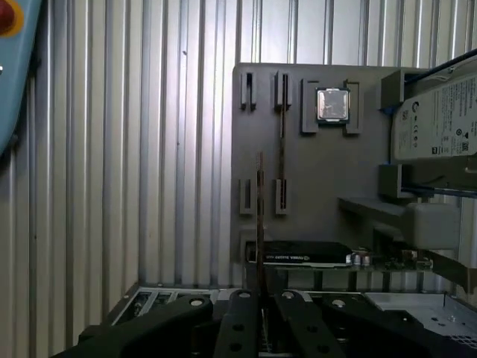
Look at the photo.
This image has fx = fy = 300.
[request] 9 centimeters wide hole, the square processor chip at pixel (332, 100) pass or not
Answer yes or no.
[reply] yes
